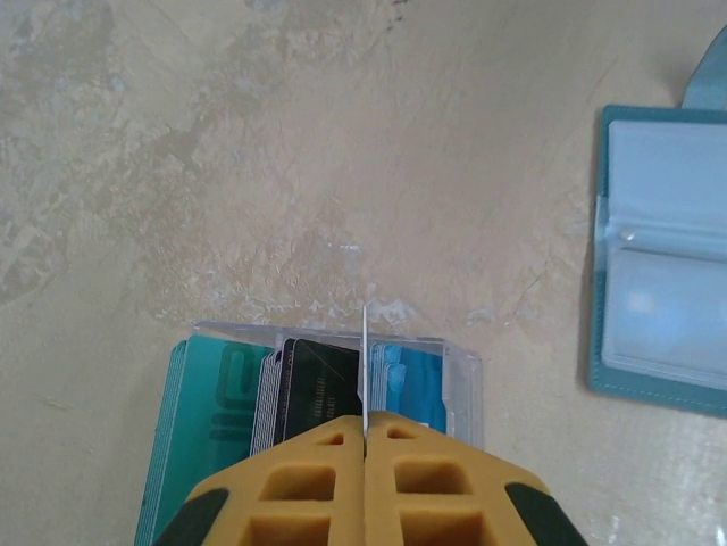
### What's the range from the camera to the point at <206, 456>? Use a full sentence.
The depth of the point at <206, 456> is 6.2 inches.

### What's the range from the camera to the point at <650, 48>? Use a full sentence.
The depth of the point at <650, 48> is 10.3 inches.

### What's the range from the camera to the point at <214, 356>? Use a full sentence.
The depth of the point at <214, 356> is 6.6 inches.

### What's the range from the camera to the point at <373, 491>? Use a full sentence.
The depth of the point at <373, 491> is 2.4 inches.

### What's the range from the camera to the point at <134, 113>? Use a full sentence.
The depth of the point at <134, 113> is 11.9 inches.

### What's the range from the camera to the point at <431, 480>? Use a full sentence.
The depth of the point at <431, 480> is 2.8 inches.

